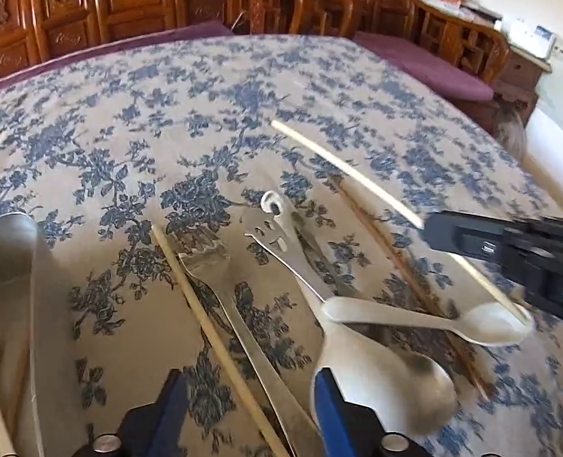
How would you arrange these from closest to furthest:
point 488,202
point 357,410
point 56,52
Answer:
point 357,410, point 488,202, point 56,52

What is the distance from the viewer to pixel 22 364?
0.142 meters

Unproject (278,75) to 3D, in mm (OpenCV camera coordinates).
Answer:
(-1, -211, 443)

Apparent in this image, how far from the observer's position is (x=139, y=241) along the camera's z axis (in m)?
0.213

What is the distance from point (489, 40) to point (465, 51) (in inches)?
4.99

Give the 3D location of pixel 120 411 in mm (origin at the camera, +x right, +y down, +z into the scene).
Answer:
(-79, 88, 138)

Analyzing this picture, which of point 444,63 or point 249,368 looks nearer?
point 249,368

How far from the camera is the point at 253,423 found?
0.145 metres

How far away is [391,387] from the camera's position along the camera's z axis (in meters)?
0.138

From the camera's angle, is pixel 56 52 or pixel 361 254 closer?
pixel 361 254

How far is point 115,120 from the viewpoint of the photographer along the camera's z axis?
1.081 ft

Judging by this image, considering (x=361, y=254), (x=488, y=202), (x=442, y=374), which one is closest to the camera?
(x=442, y=374)

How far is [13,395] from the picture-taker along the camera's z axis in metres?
0.128

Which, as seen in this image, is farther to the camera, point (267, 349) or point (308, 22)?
point (308, 22)

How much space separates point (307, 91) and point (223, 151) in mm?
180

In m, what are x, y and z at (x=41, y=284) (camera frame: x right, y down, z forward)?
(-0.113, 0.022, 0.133)

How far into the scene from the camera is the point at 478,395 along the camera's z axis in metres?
0.165

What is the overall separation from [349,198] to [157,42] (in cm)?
94.0

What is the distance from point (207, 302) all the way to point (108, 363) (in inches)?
2.59

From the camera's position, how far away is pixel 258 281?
20.3cm

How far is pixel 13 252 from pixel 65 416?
113mm

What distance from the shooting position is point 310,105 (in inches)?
15.13

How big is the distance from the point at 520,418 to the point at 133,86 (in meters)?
0.514
